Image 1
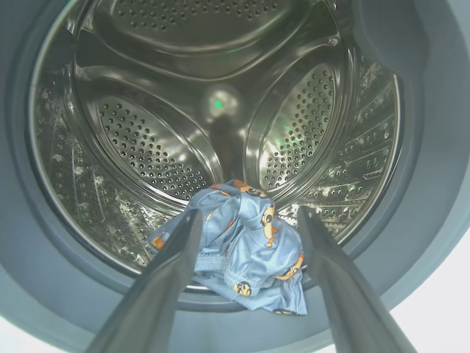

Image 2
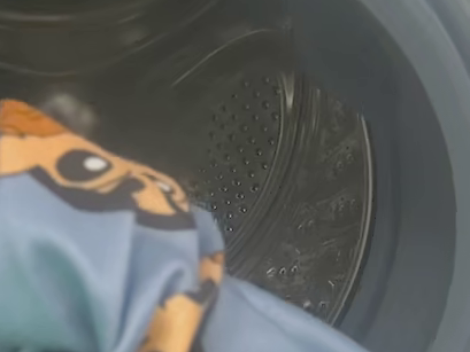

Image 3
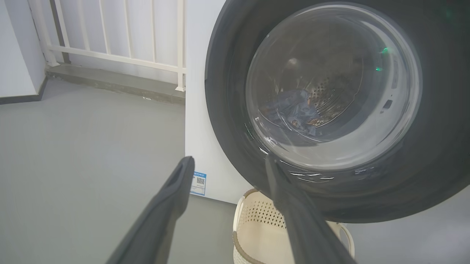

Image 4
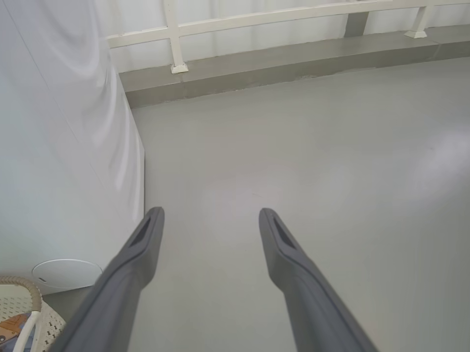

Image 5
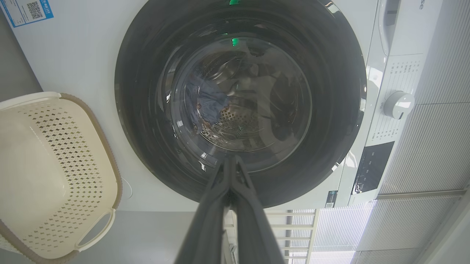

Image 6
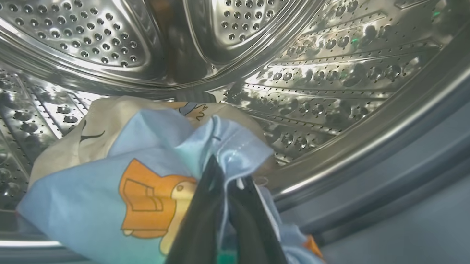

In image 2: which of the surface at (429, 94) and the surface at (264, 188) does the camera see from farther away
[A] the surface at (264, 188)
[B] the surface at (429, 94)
A
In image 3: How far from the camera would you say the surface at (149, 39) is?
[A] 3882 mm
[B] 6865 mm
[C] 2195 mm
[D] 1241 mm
D
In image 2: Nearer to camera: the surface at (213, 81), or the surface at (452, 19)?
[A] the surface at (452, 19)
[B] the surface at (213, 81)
A
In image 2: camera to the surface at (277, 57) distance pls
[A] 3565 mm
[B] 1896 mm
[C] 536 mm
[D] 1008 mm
C
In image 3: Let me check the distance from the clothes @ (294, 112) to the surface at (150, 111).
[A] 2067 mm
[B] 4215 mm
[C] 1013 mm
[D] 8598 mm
C
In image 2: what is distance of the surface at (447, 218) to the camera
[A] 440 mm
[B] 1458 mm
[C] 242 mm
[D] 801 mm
C
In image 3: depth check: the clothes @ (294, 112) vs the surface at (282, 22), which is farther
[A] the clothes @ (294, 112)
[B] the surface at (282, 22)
A
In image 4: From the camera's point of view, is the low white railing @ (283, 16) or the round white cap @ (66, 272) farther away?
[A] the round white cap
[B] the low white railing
B
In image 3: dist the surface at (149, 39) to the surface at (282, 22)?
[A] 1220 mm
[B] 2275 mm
A
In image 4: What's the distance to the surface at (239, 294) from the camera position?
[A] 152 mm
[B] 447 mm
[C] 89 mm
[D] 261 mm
B
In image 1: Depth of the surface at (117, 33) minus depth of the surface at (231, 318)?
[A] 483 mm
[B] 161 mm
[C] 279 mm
B
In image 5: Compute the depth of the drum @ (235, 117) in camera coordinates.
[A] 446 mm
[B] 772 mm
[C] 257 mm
A
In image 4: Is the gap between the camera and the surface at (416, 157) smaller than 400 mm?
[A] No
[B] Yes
A
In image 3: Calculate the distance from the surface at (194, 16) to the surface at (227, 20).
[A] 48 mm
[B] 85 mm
B
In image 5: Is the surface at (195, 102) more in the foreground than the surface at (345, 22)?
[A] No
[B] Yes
A
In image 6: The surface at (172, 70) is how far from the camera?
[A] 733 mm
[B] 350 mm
B
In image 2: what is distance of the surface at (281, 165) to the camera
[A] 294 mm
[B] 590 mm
B
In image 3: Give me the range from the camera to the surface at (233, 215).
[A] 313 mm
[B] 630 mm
B
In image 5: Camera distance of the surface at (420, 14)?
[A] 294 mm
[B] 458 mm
A
